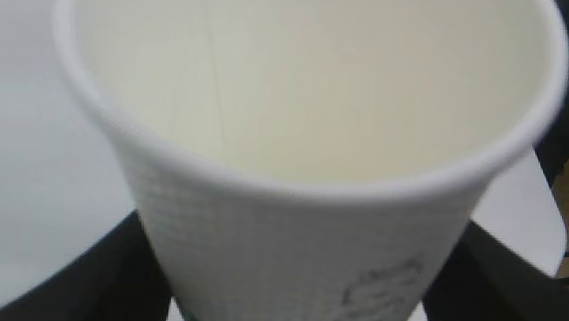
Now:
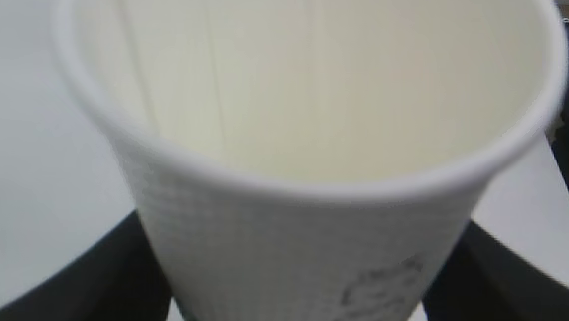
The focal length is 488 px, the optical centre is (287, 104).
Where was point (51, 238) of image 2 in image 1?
[30, 242]
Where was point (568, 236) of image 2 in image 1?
[547, 226]
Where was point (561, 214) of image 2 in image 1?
[540, 204]
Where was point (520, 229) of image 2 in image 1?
[500, 220]
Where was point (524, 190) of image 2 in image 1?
[504, 181]
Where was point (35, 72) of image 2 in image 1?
[11, 73]
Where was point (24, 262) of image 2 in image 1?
[3, 267]
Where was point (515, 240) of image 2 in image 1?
[496, 231]
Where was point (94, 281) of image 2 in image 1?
on the gripper
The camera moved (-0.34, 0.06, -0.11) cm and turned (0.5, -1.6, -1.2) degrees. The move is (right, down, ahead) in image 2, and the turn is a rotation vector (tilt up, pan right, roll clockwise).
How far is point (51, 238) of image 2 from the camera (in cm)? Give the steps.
Same point in image 1: (30, 242)
Lens distortion: small
Without the rotation = (30, 242) rotated by (-0.5, 1.6, 1.2) degrees = (44, 239)
Shift in x = 44 - 51 = -7 px, too small to triangulate
Depth by eye ~ 28.5 cm
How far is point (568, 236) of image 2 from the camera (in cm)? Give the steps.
Same point in image 1: (547, 226)
Lens distortion: small
Without the rotation = (547, 226) rotated by (-0.5, 1.6, 1.2) degrees = (563, 238)
Shift in x = 563 - 568 = -5 px, too small to triangulate
Depth by eye ~ 29.1 cm
